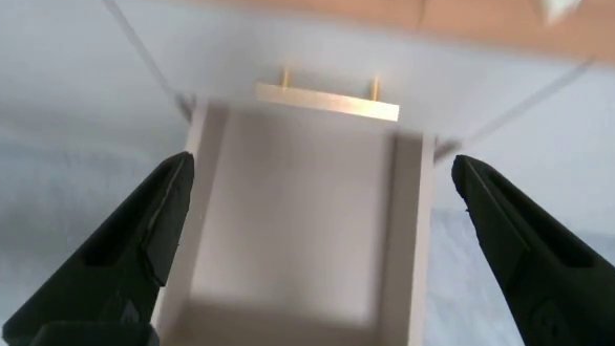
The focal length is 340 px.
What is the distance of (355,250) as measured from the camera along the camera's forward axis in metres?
0.594

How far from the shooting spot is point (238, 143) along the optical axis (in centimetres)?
61.4

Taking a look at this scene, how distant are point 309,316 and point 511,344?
0.728 metres

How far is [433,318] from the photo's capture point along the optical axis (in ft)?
3.085

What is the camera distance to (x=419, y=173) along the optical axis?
1.643ft

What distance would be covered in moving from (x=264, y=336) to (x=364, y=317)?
0.538 feet

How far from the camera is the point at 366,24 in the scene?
23.7 centimetres

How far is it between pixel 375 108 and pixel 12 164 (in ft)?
3.516

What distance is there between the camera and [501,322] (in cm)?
95.8

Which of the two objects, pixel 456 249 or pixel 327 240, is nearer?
pixel 327 240

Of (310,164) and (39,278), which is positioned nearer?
(310,164)

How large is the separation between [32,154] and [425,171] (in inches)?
40.82

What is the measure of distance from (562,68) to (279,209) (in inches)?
17.50

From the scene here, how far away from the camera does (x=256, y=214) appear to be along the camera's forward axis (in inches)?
23.70

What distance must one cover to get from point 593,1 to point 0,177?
4.167 feet

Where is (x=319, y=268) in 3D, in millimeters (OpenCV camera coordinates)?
(20, 162, 580)

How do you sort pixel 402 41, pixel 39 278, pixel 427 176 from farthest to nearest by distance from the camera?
pixel 39 278, pixel 427 176, pixel 402 41

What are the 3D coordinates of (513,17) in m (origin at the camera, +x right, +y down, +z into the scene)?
(0.142, -0.107, 0.237)

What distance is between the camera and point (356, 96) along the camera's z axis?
0.356m

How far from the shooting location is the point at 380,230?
23.89 inches

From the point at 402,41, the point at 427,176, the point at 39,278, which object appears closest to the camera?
the point at 402,41

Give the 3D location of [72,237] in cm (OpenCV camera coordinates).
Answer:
(-63.9, 17.6, 91.9)

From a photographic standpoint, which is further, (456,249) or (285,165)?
(456,249)
